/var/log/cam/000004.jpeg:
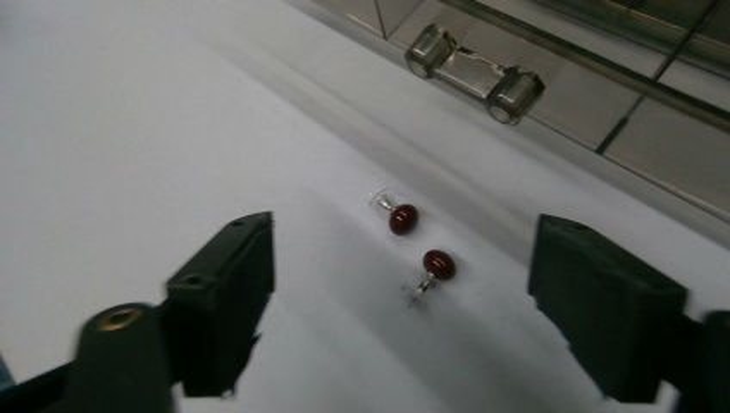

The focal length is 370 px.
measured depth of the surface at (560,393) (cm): 10.7
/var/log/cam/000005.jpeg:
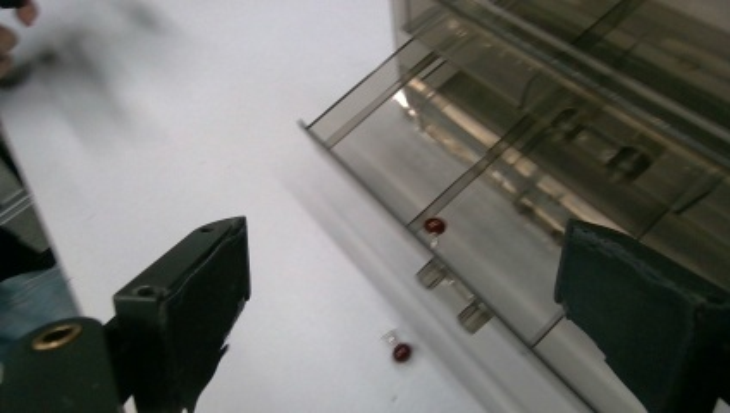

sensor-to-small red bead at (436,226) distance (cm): 17.8
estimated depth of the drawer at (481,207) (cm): 22.1
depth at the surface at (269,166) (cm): 26.2
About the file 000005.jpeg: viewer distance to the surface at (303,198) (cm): 24.7
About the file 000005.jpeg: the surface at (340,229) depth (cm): 23.4
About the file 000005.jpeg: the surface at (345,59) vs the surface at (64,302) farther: surface at (64,302)
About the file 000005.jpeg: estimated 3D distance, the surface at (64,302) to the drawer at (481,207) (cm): 40.2
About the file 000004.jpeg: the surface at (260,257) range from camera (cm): 8.8
